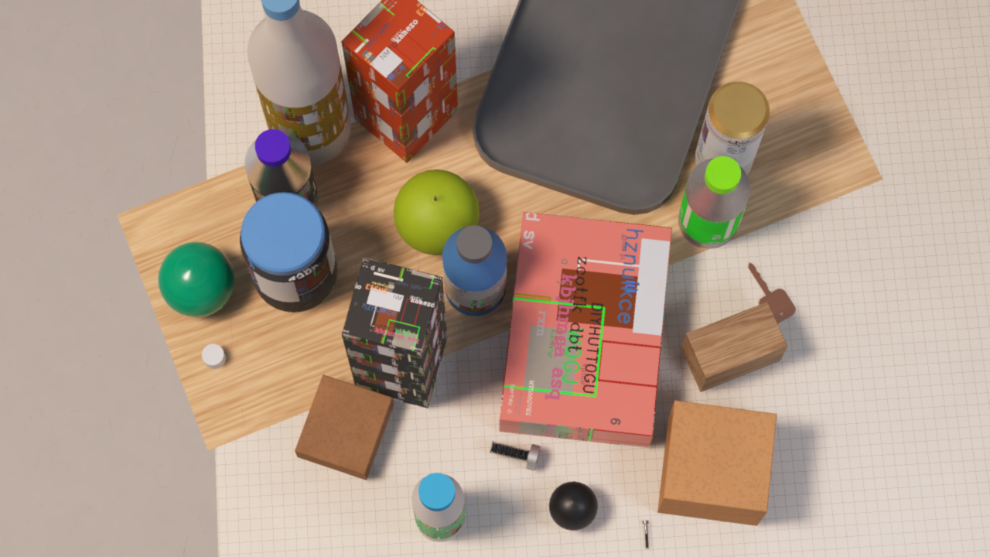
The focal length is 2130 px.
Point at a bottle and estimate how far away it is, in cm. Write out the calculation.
Location: (438, 507)
Opposite edges: (413, 507), (464, 507)
Apparent span = 464 - 413 = 51 px
Real span ≈ 4.3 cm
Depth = focal length × real span / apparent span = 2130 × 4.3 / 51 = 179.6 cm
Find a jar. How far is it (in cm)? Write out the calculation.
Location: (288, 252)
Opposite edges: (246, 263), (331, 241)
Apparent span = √((331 - 246)² + (263 - 241)²) = 88 px
Real span ≈ 7.5 cm
Depth = focal length × real span / apparent span = 2130 × 7.5 / 88 = 181.5 cm
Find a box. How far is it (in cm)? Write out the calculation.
Location: (717, 463)
Opposite edges: (710, 519), (725, 407)
Apparent span = √((725 - 710)² + (519 - 407)²) = 113 px
Real span ≈ 10.0 cm
Depth = focal length × real span / apparent span = 2130 × 10.0 / 113 = 188.5 cm
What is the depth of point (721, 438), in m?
1.823
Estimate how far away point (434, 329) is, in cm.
177.3
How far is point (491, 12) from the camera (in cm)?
201.1
